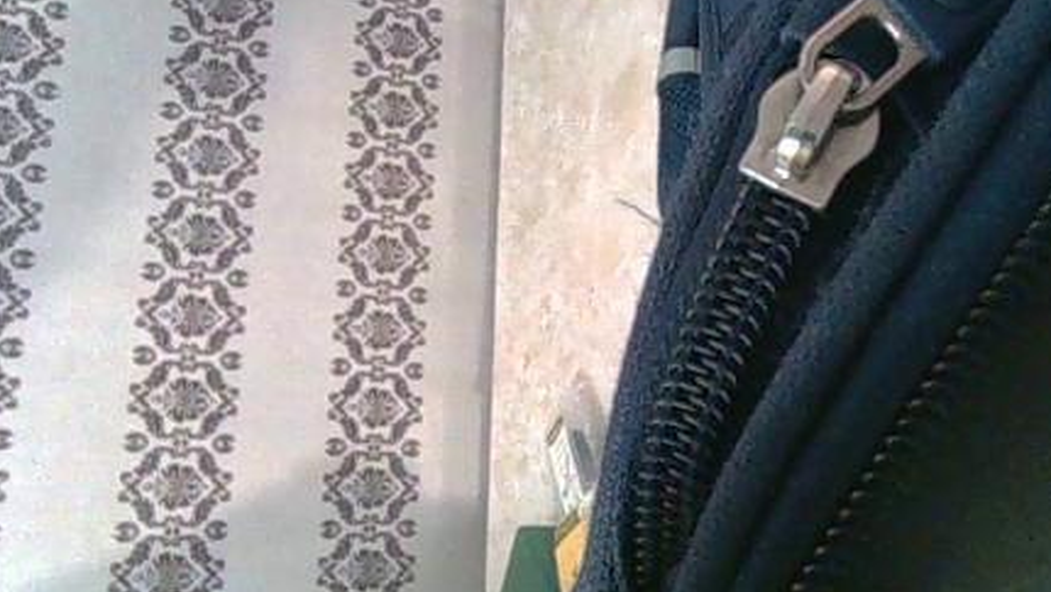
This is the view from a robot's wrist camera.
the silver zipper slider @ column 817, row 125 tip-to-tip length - 1.7 centimeters
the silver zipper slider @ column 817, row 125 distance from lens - 8.1 centimeters
